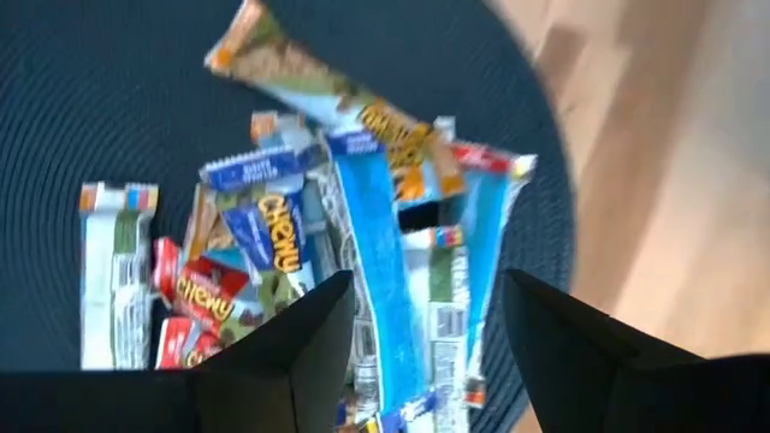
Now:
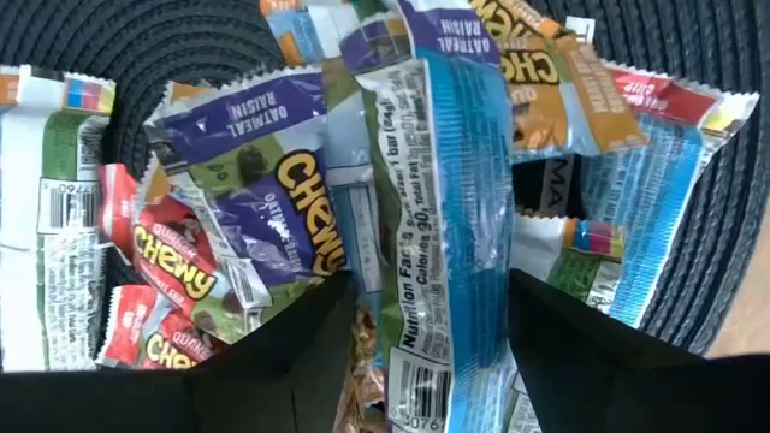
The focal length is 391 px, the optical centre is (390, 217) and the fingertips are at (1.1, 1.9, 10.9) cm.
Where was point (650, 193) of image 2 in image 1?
[484, 212]
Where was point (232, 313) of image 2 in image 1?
[247, 325]
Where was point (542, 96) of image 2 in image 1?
[411, 171]
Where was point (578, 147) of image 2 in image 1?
[432, 196]
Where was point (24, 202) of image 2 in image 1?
[101, 271]
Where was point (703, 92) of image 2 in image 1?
[507, 155]
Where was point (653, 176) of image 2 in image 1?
[485, 203]
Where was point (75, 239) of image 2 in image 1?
[134, 294]
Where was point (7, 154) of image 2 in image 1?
[89, 240]
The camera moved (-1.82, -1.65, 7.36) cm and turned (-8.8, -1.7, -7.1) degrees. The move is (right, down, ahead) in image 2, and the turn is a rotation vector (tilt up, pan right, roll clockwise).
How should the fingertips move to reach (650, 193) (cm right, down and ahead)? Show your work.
In image 1: (484, 212)
Lens distortion: small
Without the rotation = (484, 212) rotated by (8.8, 1.7, 7.1) degrees = (501, 164)
Disparity in x = 501 - 650 = -149 px
Pixels from centre = 501 - 390 = 111 px
Depth = (focal length * move right - pixels from centre * move ahead) / disparity = (391 * (-1.82) - 111 * 7.36) / (-149) = (-711.62 - 816.96) / (-149) = -1528.58 / (-149) = 10.3 cm
Right of the camera = (x - centre x) * depth / focal length = (650 - 390) * 10.3 / 391 = 6.8 cm
Down from the camera = (y - centre y) * depth / focal length = (193 - 217) * 10.3 / 391 = -0.6 cm
From the fingertips = (right, down, depth) - fingertips = (6.8, -0.6, 10.3) - (1.1, 1.9, 10.9) = (5.7, -2.5, -0.6) cm
Would closing now pinch that exact spot? no
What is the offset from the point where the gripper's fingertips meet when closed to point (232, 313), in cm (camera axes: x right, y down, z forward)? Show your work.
In image 1: (247, 325)
Lens distortion: small
Without the rotation = (247, 325) rotated by (8.8, 1.7, 7.1) degrees = (255, 245)
Disparity in y = 245 - 313 = -68 px
Pixels from centre = 245 - 217 = 28 px
Depth = (focal length * move down - pixels from centre * move ahead) / disparity = (391 * (-1.65) - 28 * 7.36) / (-68) = (-645.15 - 206.08) / (-68) = -851.23 / (-68) = 12.5 cm
Right of the camera = (x - centre x) * depth / focal length = (232 - 390) * 12.5 / 391 = -5.1 cm
Down from the camera = (y - centre y) * depth / focal length = (313 - 217) * 12.5 / 391 = 3.1 cm
From the fingertips = (right, down, depth) - fingertips = (-5.1, 3.1, 12.5) - (1.1, 1.9, 10.9) = (-6.2, 1.2, 1.6) cm
Would closing now pinch that exact spot? no
